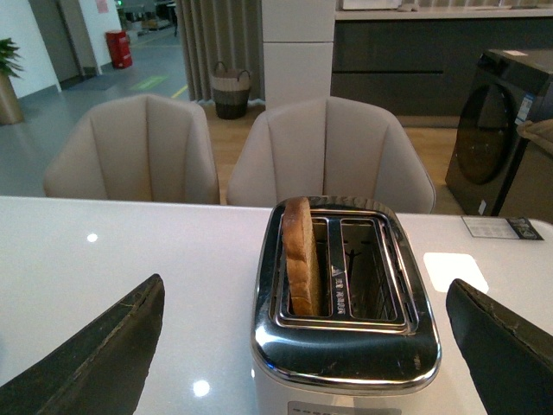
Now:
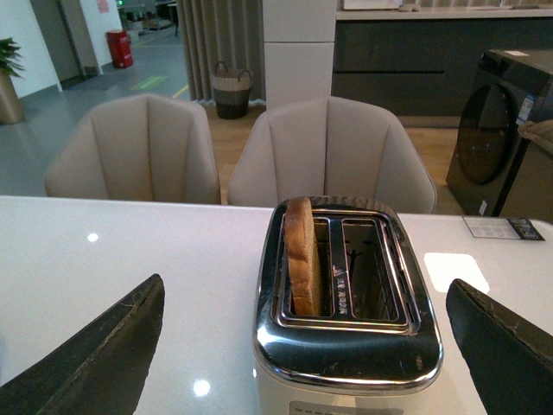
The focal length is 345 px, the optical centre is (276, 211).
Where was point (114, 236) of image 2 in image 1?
[113, 236]
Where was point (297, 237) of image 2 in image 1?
[295, 237]
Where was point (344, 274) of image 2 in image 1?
[342, 274]
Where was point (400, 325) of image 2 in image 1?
[398, 325]
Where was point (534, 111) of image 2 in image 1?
[533, 111]
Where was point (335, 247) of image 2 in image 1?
[334, 247]
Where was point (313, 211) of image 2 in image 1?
[311, 211]
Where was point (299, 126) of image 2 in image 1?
[298, 126]
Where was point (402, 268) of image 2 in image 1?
[400, 268]
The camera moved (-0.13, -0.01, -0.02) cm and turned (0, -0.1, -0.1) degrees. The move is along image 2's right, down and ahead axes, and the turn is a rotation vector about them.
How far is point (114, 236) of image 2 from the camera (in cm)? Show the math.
In image 1: (113, 236)
Lens distortion: small
Without the rotation = (113, 236) rotated by (0, 0.1, 0.1) degrees = (114, 236)
Parallax in x = 114 − 114 = 0 px, too small to triangulate
Estimated depth ≈ 69.9 cm
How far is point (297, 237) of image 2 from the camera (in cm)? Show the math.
In image 1: (295, 237)
Lens distortion: small
Without the rotation = (295, 237) rotated by (0, 0.1, 0.1) degrees = (296, 237)
Parallax in x = 296 − 297 = -1 px, too small to triangulate
Estimated depth ≈ 30.4 cm
